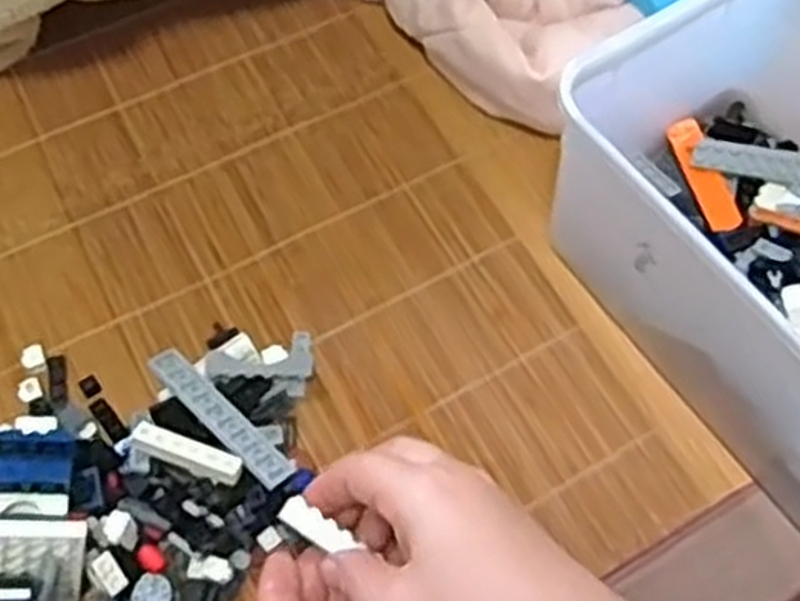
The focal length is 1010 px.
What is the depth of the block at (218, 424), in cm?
44.7
